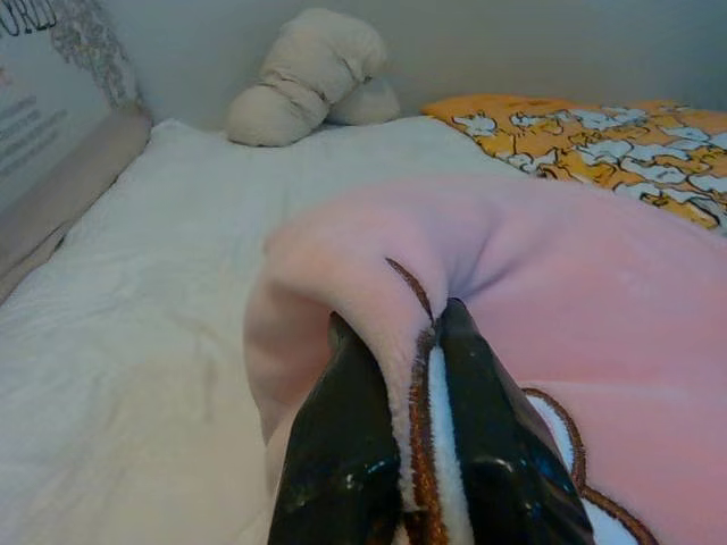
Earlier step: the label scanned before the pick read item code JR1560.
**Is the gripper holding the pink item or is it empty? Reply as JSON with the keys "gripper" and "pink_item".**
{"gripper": "closed on fabric", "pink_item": "pinched and bunched up"}

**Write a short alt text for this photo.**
Black gripper fingers pinching a plush pink item on a bed with a white sheet.

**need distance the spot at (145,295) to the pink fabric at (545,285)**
21.2in

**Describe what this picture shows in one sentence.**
A black two-fingered gripper pinches the edge of a soft pink item with brown and white embroidery on a white-covered bed, with a bundled off-white object and an orange patterned fabric behind it.

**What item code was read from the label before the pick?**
Item code JR1560

